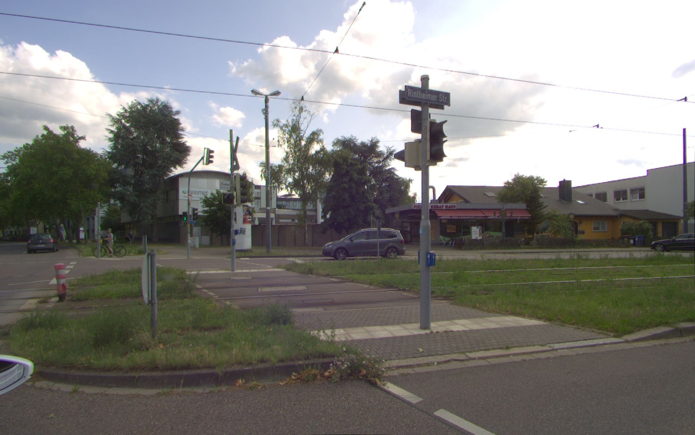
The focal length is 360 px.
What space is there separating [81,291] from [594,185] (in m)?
65.3

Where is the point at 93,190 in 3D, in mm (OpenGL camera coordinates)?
(-28281, 3613, -39492)

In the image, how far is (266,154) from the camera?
954 inches

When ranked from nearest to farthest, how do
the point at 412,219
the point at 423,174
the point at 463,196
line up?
the point at 423,174 → the point at 412,219 → the point at 463,196

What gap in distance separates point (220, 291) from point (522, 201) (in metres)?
35.7

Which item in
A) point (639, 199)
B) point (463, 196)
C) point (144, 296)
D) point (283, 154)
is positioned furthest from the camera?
point (639, 199)

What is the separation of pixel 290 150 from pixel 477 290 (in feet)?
94.4

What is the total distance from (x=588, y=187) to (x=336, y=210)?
46.9m

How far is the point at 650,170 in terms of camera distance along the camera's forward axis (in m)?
46.9

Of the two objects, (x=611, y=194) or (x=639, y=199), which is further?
(x=611, y=194)

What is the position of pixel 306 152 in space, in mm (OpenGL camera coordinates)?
(-3851, 6326, -32583)

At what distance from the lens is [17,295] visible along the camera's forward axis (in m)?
8.72

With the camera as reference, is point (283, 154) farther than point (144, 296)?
Yes

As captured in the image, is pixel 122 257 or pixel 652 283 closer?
pixel 652 283

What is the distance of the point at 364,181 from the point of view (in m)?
30.5

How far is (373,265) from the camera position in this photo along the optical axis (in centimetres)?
1419

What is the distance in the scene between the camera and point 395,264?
44.8 ft

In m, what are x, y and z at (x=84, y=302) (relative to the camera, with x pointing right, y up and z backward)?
(-5.83, -1.65, -7.84)

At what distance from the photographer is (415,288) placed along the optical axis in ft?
30.4

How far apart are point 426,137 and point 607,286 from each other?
8.09 m

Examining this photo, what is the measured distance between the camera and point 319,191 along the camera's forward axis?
33.0 m

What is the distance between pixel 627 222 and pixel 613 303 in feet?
124

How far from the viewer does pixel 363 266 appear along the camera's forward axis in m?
13.5
